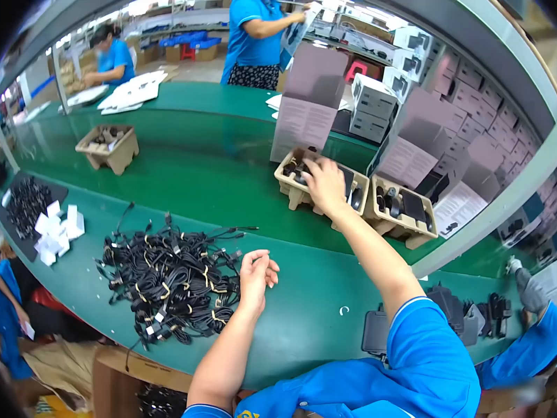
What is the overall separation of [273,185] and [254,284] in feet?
1.071

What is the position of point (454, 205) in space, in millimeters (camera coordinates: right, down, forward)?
(563, -20, 514)

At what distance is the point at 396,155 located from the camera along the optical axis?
538 mm

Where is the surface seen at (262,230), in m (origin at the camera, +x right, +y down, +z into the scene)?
(-0.038, 0.052, 0.507)

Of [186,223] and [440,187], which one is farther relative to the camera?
[440,187]

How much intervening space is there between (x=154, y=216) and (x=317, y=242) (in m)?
0.415

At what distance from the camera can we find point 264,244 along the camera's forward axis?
48.8 centimetres

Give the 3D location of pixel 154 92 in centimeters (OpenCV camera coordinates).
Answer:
(-65.7, -61.6, 86.2)

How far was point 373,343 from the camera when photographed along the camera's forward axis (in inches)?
14.93

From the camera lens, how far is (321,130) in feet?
1.812

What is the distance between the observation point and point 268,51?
906mm

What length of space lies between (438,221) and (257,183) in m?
0.640

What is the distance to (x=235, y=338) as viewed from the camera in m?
0.306

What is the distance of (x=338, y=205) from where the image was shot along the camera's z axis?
40.9 cm

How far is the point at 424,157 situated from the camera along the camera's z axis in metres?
0.502

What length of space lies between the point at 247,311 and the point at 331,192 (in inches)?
11.00

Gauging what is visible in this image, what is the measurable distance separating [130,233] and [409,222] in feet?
2.318

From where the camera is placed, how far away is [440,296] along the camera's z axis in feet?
1.423

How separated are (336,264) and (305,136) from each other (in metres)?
0.363
